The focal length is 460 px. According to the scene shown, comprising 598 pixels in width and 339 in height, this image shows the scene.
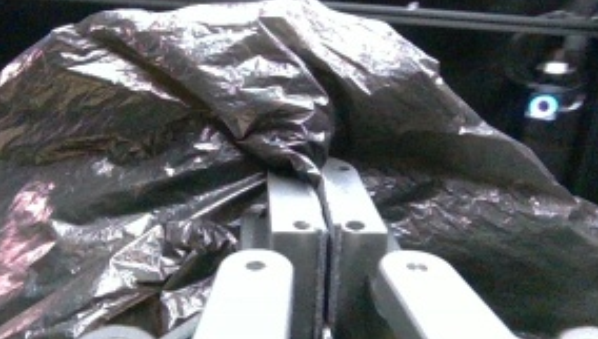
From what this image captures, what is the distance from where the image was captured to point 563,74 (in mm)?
1279

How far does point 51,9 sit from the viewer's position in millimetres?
1252

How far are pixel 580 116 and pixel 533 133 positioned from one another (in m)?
0.120

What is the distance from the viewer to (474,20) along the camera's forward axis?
3.966ft

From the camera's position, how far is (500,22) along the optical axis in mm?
1213

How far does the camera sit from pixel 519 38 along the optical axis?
1287mm

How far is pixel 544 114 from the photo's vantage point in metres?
1.320

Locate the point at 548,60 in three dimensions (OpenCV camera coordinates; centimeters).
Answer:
(67.8, -30.0, 128.5)

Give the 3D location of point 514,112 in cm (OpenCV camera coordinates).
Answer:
(62.4, -16.6, 136.8)

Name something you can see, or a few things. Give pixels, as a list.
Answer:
- bag (169, 140)

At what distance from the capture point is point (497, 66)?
132.2 centimetres

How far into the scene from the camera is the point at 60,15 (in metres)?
1.258

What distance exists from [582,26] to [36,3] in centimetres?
148.0
